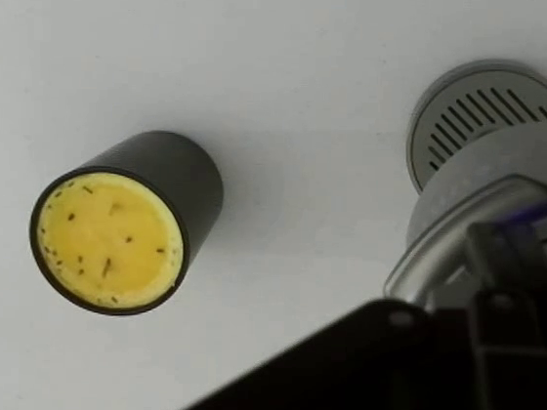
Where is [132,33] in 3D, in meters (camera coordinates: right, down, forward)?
(-0.090, -0.112, 0.483)

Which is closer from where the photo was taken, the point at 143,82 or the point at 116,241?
the point at 116,241

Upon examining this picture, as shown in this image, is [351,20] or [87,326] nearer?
[351,20]

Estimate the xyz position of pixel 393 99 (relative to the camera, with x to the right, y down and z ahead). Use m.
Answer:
(0.079, -0.070, 0.467)

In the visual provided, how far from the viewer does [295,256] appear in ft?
1.698

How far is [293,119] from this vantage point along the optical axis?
48.3cm

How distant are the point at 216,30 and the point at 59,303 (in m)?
0.239

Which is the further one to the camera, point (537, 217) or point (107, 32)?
point (107, 32)

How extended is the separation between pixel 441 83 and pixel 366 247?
0.421 ft

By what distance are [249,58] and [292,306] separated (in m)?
0.183

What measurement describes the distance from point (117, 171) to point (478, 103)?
213 mm

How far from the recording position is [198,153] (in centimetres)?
49.1

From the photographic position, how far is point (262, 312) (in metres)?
0.538

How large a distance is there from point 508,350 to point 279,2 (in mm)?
389

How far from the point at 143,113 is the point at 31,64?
3.09 inches

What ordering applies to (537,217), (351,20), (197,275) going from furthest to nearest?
(197,275) > (351,20) > (537,217)

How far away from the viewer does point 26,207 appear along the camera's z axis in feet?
1.768

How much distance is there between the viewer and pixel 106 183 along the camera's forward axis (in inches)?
16.14

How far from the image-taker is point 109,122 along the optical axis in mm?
506

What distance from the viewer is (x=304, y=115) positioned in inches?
18.92

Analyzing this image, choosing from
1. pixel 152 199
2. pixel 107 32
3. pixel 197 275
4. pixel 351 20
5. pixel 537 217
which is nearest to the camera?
pixel 537 217

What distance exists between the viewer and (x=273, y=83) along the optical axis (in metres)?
0.477

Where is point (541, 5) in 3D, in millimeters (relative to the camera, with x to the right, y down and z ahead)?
(168, -126, 431)
